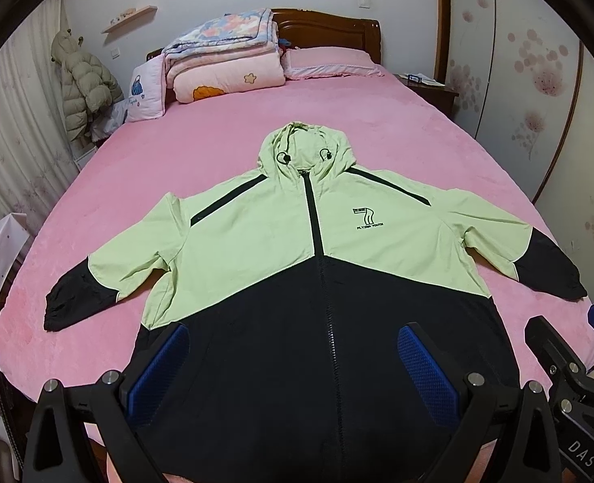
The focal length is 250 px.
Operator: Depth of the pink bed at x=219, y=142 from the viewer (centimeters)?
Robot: ~73.8 cm
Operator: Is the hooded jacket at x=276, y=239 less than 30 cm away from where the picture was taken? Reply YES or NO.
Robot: NO
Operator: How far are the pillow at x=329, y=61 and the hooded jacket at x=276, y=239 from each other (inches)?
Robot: ~55.7 in
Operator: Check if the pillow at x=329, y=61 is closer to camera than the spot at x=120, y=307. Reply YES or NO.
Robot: NO
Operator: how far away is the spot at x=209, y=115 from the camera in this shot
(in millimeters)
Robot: ~948 mm
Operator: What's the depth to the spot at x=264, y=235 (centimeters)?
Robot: ~43.9 cm
